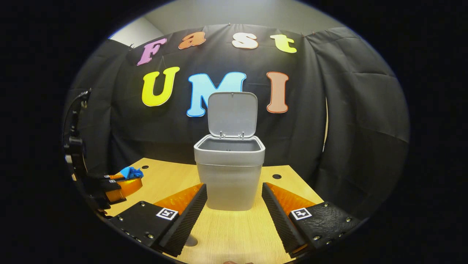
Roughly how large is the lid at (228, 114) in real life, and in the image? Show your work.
Physical size ~ 18.4 cm
Edges: (207, 114), (256, 114)
Size in the image = 256 - 207 = 49 px
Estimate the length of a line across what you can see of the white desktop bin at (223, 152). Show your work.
Physical size ~ 17.8 cm
Edges: (194, 151), (264, 151)
Size in the image = 264 - 194 = 70 px
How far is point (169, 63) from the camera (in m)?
0.523
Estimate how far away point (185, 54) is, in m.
0.522
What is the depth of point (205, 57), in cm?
53.9
